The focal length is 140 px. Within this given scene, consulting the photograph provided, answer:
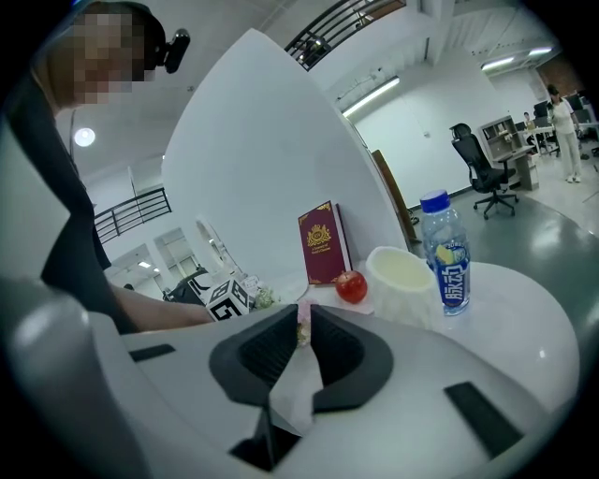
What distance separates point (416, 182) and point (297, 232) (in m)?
2.898

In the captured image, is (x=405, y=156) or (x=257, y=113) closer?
(x=257, y=113)

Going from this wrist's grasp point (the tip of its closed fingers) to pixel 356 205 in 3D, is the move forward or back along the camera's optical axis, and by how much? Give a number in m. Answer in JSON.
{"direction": "forward", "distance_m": 0.363}

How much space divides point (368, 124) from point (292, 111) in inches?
111.54

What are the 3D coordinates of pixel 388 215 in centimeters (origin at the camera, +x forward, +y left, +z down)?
(41.8, -29.0, -6.6)

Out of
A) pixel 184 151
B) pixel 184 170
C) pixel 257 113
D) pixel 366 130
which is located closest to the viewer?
pixel 257 113

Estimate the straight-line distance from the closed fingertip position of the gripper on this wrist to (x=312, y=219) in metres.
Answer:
0.442

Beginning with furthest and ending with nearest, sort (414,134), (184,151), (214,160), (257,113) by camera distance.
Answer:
(414,134)
(184,151)
(214,160)
(257,113)

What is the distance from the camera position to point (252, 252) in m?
1.031

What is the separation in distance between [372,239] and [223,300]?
49.0 centimetres

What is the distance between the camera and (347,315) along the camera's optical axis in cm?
8.6

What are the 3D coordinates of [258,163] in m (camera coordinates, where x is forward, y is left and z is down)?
(0.640, 0.208, -0.361)

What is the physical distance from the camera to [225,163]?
79.8 centimetres

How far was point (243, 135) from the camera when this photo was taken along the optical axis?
0.617 metres

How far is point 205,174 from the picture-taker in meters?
1.016

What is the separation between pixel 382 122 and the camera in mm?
2050

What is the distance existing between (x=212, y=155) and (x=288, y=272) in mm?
993

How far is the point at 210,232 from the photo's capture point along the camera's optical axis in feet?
4.468

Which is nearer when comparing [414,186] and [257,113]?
[257,113]

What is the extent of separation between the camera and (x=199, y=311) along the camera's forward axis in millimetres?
243

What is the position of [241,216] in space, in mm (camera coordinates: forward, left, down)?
(921, 411, -132)

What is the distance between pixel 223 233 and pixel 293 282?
36.42 inches

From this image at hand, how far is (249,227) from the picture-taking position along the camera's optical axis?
91.5 cm

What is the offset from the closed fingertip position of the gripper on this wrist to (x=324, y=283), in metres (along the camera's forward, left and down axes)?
(0.369, -0.090, 0.116)

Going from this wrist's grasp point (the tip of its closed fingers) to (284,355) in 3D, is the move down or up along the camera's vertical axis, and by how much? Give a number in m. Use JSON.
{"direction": "down", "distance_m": 0.033}

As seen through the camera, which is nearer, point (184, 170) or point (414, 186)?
point (184, 170)

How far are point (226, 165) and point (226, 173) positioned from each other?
0.056 meters
